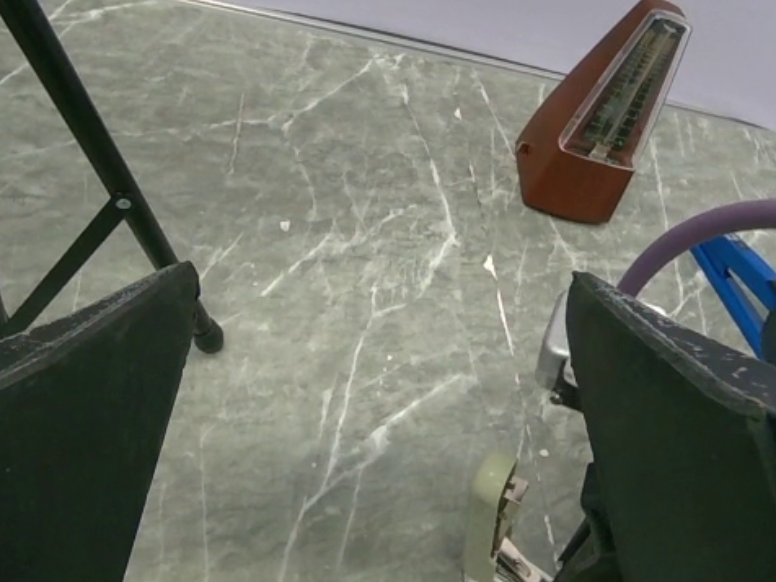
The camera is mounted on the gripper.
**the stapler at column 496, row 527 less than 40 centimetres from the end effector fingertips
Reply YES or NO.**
YES.

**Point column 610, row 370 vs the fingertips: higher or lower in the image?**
Lower.

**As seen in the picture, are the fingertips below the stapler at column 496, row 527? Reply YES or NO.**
NO.

